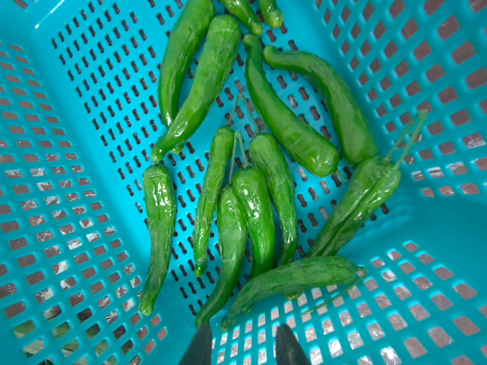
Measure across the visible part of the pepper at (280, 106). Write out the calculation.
Actual size ≈ 9.0 cm
Opposite edges: (246, 59), (328, 174)
Size in pixels = √((328 − 246)² + (174 − 59)²) = 141 px
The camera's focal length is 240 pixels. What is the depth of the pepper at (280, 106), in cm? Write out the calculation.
Distance = focal length × actual size ÷ size in pixels = 240 × 9.0 ÷ 141 = 15.3 cm
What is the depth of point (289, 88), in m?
0.173
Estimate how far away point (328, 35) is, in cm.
15.8
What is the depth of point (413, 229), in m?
0.153
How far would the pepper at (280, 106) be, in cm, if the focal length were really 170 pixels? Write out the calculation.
Distance = focal length × actual size ÷ size in pixels = 170 × 9.0 ÷ 141 = 10.9 cm
